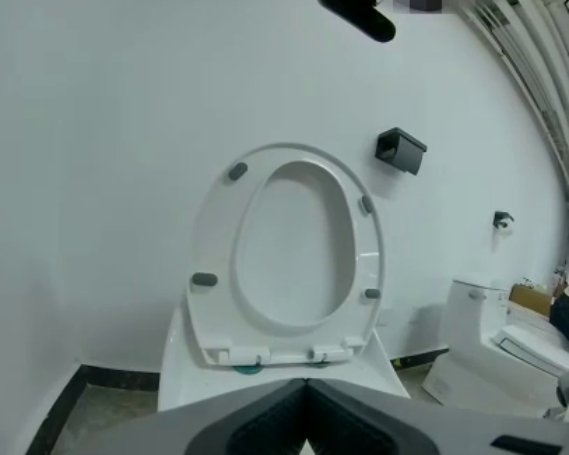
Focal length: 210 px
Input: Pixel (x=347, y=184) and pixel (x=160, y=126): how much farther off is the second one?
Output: 16.8 cm.
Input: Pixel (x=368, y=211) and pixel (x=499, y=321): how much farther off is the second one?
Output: 21.8 cm.
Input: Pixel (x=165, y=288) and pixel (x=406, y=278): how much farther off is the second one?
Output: 24.4 cm.
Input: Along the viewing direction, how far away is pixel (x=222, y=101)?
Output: 63.3 cm.
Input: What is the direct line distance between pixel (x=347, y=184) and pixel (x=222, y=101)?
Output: 49.0 cm.
